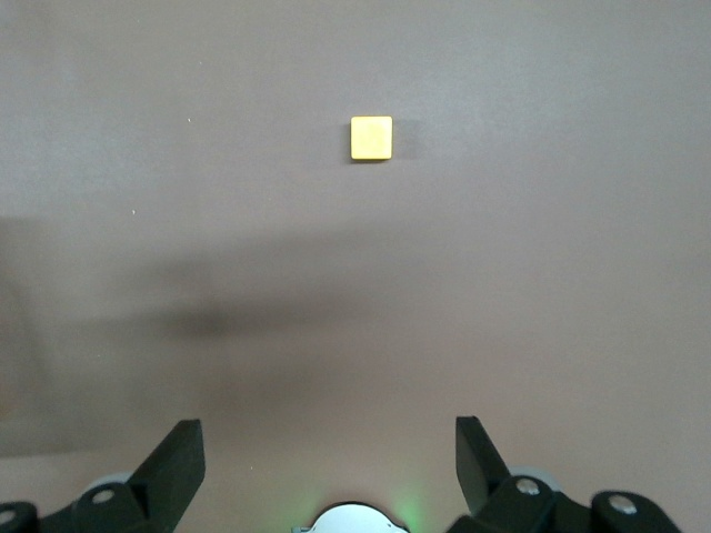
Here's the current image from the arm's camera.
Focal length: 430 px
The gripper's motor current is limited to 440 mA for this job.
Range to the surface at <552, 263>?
60.2 centimeters
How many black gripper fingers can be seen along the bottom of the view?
Two
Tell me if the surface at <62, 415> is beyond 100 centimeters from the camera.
no
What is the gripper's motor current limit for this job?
The gripper's motor current is limited to 440 mA.
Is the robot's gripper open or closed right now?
Open
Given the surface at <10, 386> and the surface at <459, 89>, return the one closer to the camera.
the surface at <459, 89>
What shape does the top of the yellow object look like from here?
Square
